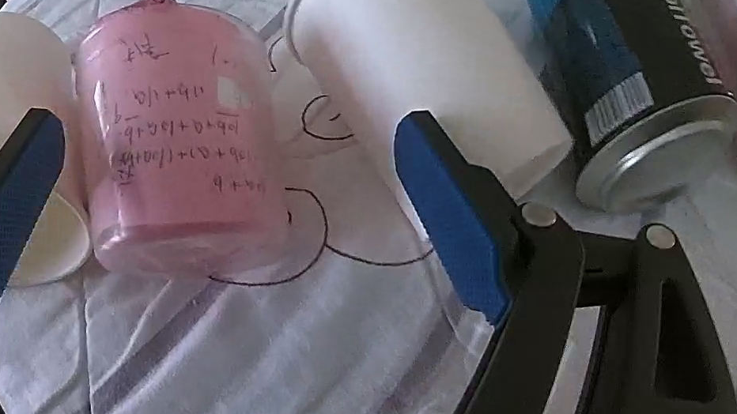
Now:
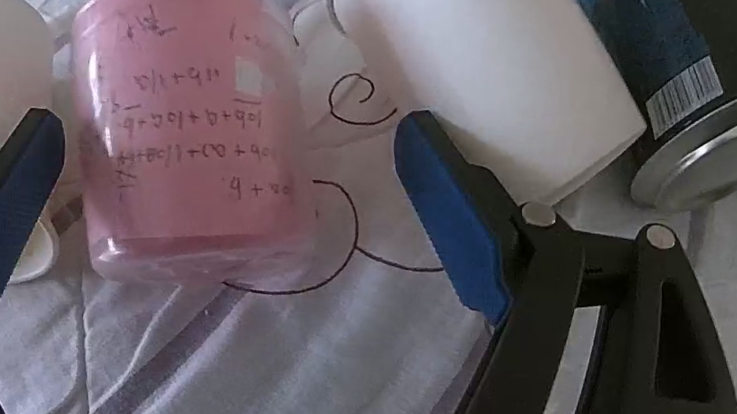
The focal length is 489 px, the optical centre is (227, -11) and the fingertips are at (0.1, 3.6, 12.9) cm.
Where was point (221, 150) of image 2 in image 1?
[205, 153]
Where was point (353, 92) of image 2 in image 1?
[323, 111]
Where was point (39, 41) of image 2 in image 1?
[59, 62]
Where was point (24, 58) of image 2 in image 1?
[48, 76]
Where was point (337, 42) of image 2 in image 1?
[297, 67]
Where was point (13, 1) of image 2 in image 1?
[37, 25]
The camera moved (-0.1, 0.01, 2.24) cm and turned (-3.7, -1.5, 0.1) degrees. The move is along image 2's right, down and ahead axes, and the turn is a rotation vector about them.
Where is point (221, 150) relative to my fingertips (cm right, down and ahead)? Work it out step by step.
Match in image 1: (205, 153)
Lens distortion: small
Without the rotation = (205, 153) rotated by (3.7, 1.5, -0.1) degrees = (218, 118)
Disparity in y = 118 − 150 = -32 px
Pixels from centre = 118 − (-11) = 129 px
Depth = (focal length × move down − pixels from centre × move ahead) / disparity = (489 × 0.01 − 129 × 2.24) / (-32) = (4.89 − 288.96) / (-32) = -284.07 / (-32) = 8.9 cm
Right of the camera ≈ -0.1 cm
Down from the camera ≈ 3.1 cm
From the fingertips = (right, down, depth) − fingertips = (-0.1, 3.1, 8.9) − (0.1, 3.6, 12.9) = (-0.2, -0.5, -4.0) cm
If I closed now, would that point be between the fingertips? maybe
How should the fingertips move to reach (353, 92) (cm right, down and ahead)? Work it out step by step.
Match in image 1: (323, 111)
Lens distortion: small
Without the rotation = (323, 111) rotated by (3.7, 1.5, -0.1) degrees = (335, 78)
Disparity in x = 335 − 353 = -18 px
Pixels from centre = 335 − 227 = 108 px
Depth = (focal length × move right − pixels from centre × move ahead) / disparity = (489 × (-0.1) − 108 × 2.24) / (-18) = (-48.9 − 241.92) / (-18) = -290.82 / (-18) = 16.2 cm
Right of the camera ≈ 4.3 cm
Down from the camera ≈ 3.5 cm
From the fingertips = (right, down, depth) − fingertips = (4.3, 3.5, 16.2) − (0.1, 3.6, 12.9) = (4.2, -0.1, 3.3) cm
If I closed now, would that point be between the fingertips? no
